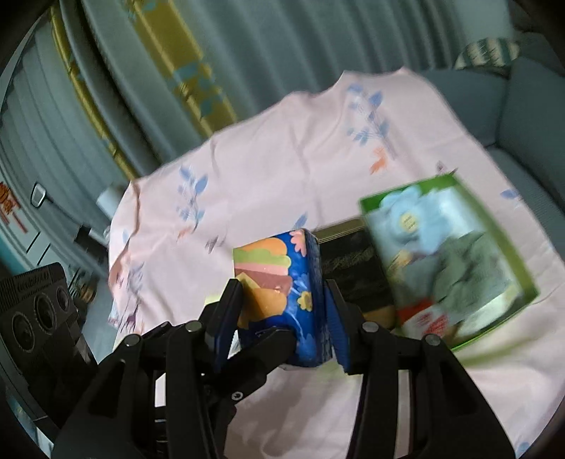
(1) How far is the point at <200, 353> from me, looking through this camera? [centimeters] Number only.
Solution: 6.5
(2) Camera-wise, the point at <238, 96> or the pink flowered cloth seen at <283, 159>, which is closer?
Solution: pink flowered cloth seen at <283, 159>
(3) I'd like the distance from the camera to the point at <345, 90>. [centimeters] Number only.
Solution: 47.4
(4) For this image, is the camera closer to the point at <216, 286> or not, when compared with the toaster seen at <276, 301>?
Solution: Can't see any toaster.
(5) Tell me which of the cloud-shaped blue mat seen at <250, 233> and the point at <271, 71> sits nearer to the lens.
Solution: Not found.
